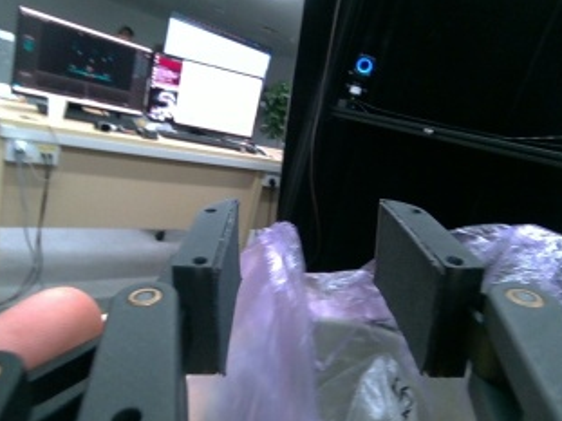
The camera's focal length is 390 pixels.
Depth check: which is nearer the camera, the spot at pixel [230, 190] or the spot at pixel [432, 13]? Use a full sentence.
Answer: Between the spot at pixel [230, 190] and the spot at pixel [432, 13], the one closer to the camera is the spot at pixel [432, 13].
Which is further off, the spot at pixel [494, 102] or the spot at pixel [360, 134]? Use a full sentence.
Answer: Between the spot at pixel [360, 134] and the spot at pixel [494, 102], the one that lies farther from the camera is the spot at pixel [360, 134].
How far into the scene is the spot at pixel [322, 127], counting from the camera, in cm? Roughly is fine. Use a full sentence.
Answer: The scene depth at the spot at pixel [322, 127] is 165 cm.
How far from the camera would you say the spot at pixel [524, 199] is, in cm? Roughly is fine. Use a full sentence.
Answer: The distance between the camera and the spot at pixel [524, 199] comes out to 127 cm.
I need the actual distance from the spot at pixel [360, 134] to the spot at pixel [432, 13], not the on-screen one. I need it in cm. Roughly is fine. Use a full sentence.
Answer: In the real scene, the spot at pixel [360, 134] and the spot at pixel [432, 13] are separated by 52 cm, point to point.
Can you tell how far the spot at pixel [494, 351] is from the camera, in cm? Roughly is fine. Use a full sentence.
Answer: Along the camera's viewing axis, the spot at pixel [494, 351] is 7 cm out.
